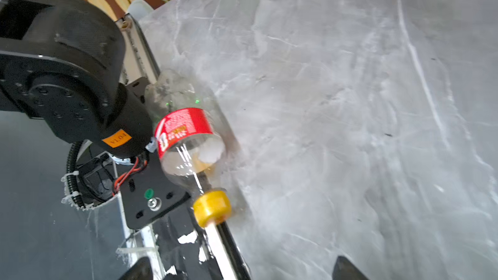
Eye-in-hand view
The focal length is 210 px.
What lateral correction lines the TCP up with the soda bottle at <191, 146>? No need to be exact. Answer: Left by 0.04 m
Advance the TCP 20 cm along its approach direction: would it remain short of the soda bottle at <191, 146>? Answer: Nope
